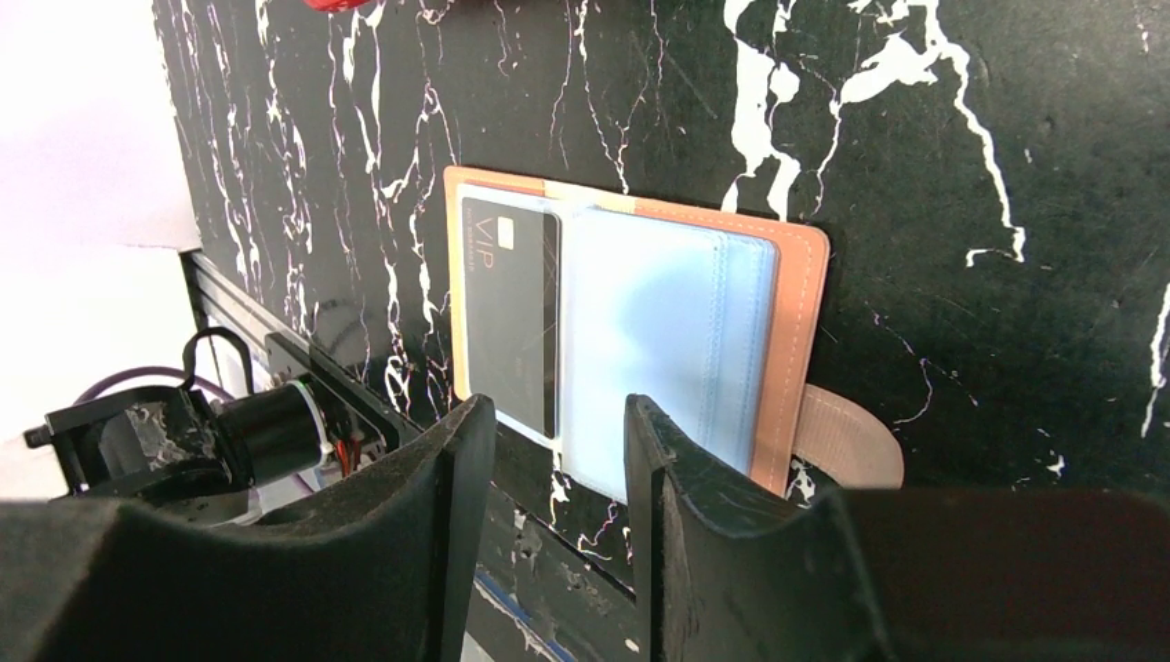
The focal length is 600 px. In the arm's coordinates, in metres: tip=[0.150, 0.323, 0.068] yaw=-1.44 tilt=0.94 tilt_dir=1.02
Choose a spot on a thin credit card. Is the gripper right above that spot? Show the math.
Thin credit card: at (509, 233)
Spot straight below the gripper: (665, 362)
Offset right in the picture ≈ -0.073 m
Offset up in the picture ≈ 0.030 m
Picture right, in the arm's axes = (cos(yaw), sin(yaw)) = (cos(-1.44), sin(-1.44)) = (0.130, -0.991)
Picture up, in the arm's axes = (-sin(yaw), cos(yaw)) = (0.991, 0.130)
Move = offset right × picture right + offset up × picture up = -0.073 × (0.130, -0.991) + 0.030 × (0.991, 0.130) = (0.020, 0.076) m
Goal = tip + move = (0.150, 0.323) + (0.020, 0.076) = (0.170, 0.399) m
Distance to move = √(0.020² + 0.076²) = 0.079 m
Lined up (within 0.02 m)? 0.079 ≥ 0.02, so no
